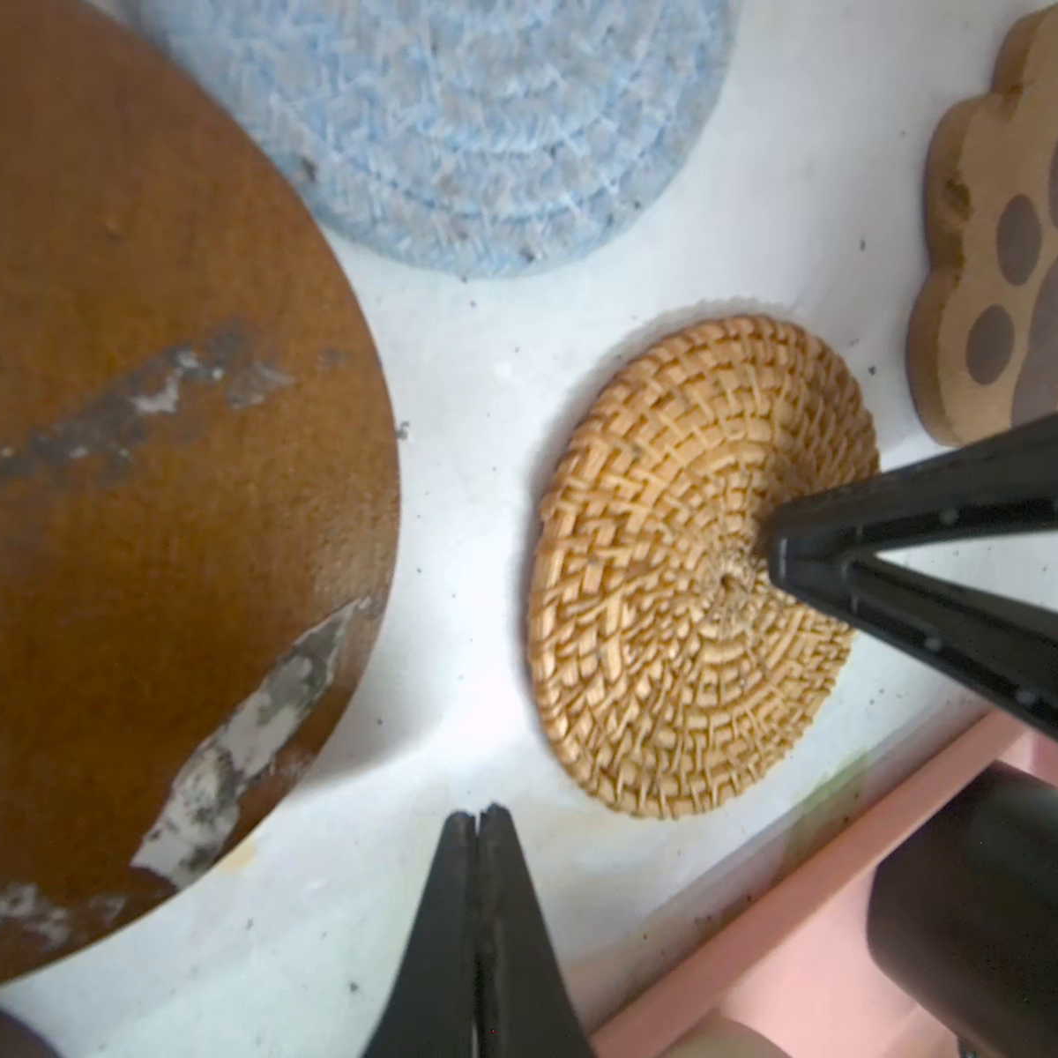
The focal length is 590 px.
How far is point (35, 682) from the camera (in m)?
0.071
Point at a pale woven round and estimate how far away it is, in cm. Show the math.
Position in the image: (686, 666)
Endpoints: (658, 816), (736, 317)
Size in pixels = √((736 − 658)² + (816 − 317)²) = 505 px
True size ≈ 10.1 cm
Depth = focal length × true size ÷ size in pixels = 590 × 10.1 ÷ 505 = 11.8 cm
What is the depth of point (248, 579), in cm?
8.0
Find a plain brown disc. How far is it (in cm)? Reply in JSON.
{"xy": [27, 487], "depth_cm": 6.7}
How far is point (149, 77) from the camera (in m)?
0.066
